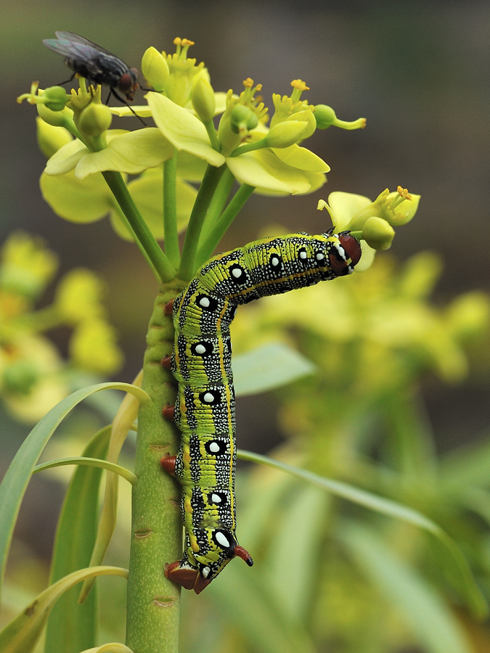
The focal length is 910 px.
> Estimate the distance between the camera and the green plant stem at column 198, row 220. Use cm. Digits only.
13.8
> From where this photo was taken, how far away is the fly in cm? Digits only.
14.4
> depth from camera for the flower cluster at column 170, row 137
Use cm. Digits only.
12.8
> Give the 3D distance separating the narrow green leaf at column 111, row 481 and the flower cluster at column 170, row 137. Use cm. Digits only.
5.6
